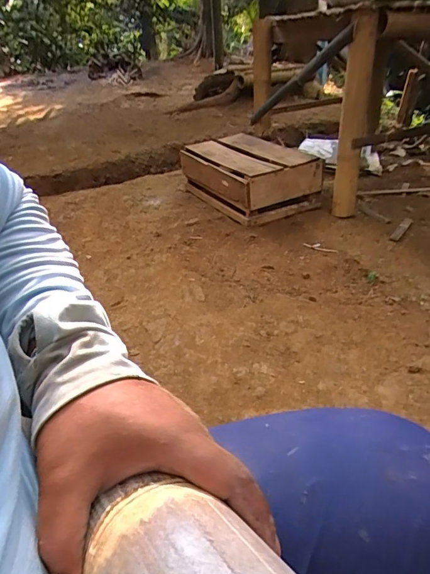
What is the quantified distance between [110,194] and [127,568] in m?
2.013

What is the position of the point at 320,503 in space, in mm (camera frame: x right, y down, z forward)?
(71, 145, 276)

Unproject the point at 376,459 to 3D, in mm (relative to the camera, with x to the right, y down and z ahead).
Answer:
(115, 122, 293)

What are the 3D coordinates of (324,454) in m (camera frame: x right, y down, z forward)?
(0.079, 0.122, 0.300)

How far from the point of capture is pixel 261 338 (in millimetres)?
1036

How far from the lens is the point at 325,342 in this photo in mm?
1011

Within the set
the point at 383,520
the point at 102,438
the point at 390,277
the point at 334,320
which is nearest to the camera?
the point at 102,438

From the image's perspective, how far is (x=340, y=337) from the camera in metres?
1.017

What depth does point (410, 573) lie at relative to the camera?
258mm

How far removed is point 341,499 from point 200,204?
1612 millimetres

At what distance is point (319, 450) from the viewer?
30.4cm

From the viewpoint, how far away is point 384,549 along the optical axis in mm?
261

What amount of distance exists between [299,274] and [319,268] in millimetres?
77

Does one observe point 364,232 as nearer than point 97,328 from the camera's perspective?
No

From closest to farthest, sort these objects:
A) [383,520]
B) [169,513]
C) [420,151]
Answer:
[169,513] < [383,520] < [420,151]

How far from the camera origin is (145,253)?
4.791ft

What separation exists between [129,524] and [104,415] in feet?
0.184

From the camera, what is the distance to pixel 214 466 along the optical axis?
8.49 inches

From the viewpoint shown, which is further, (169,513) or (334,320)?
(334,320)

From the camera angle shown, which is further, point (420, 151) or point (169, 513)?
point (420, 151)

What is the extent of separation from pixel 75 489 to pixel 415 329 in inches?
40.41

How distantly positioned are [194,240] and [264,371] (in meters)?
0.715

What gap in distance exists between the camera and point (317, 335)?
1034 mm
